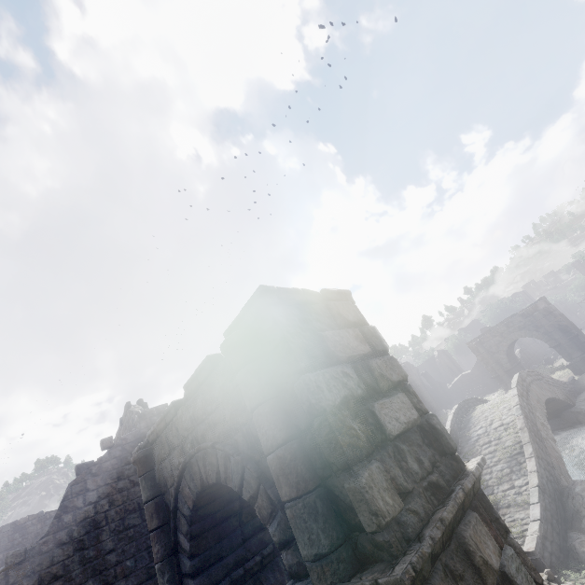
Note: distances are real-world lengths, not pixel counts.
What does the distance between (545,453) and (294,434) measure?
1292 centimetres

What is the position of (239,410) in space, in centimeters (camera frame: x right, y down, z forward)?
(-93, 209, 519)

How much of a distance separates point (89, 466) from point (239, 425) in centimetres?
1028

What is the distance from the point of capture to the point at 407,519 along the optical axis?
355 cm

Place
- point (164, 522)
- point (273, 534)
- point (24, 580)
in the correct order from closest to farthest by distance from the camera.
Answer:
point (273, 534) < point (164, 522) < point (24, 580)

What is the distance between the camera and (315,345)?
15.3 ft

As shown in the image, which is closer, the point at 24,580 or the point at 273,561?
the point at 273,561

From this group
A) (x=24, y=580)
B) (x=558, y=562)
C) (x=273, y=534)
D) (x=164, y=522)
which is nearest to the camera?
(x=273, y=534)

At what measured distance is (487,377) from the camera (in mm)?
38540

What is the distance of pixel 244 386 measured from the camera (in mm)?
4567

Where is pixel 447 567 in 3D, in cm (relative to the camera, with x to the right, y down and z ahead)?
(179, 321, 343)

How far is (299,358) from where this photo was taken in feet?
14.2

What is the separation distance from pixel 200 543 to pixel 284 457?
458 centimetres

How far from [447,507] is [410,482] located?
477 millimetres

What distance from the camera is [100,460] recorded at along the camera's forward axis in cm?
1126

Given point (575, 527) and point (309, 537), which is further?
point (575, 527)

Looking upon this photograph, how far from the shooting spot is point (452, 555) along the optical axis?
3576 mm

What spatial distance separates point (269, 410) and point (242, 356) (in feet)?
3.08

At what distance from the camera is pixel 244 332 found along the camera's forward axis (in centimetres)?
487

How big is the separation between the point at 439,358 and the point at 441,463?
49.5 m

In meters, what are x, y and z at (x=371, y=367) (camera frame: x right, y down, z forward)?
(1.36, 1.31, 5.12)

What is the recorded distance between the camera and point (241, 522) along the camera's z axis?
7250 mm
